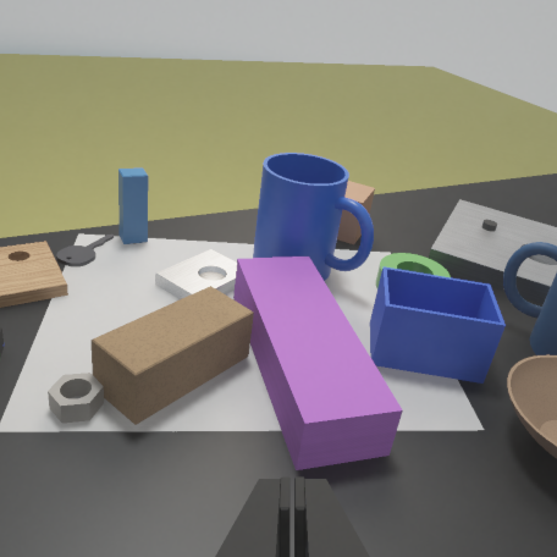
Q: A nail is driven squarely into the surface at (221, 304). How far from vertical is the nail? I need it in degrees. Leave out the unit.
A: 0
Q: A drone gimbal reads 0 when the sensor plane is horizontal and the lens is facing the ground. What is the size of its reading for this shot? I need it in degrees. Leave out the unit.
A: 59
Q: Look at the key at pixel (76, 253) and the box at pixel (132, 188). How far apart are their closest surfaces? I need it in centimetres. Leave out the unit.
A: 0.5
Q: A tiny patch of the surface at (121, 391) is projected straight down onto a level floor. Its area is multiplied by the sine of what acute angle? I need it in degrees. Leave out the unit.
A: 0
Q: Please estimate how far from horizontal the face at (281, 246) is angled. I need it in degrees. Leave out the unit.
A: 90
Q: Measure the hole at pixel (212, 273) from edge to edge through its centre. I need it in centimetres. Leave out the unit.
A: 2.3
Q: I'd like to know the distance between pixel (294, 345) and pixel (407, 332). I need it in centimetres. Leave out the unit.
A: 8.4
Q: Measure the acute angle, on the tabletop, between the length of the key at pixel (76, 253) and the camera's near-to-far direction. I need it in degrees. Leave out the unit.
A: 22
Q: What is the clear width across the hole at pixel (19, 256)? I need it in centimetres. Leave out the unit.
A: 1.5
